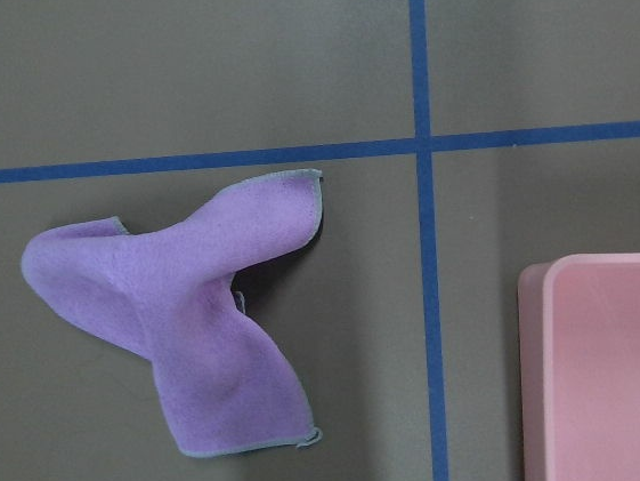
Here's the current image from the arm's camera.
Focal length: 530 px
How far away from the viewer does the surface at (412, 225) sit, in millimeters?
Approximately 343 millimeters.
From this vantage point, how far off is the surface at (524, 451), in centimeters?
Approximately 32.6 centimeters.
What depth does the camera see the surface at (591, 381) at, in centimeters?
Maybe 32.2 centimeters.
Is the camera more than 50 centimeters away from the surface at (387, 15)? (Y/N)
N
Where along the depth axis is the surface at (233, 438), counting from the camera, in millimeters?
Its depth is about 349 millimeters.
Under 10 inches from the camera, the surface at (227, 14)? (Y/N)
N
